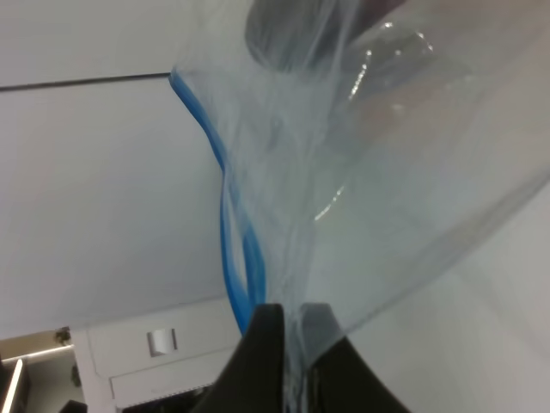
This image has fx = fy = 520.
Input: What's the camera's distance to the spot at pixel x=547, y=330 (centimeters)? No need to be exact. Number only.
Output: 25
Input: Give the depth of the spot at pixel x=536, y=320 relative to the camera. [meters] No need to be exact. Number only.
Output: 0.26
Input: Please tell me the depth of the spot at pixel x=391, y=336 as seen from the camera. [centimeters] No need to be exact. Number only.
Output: 40
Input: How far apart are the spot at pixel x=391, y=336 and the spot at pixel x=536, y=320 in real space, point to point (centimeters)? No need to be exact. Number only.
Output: 15
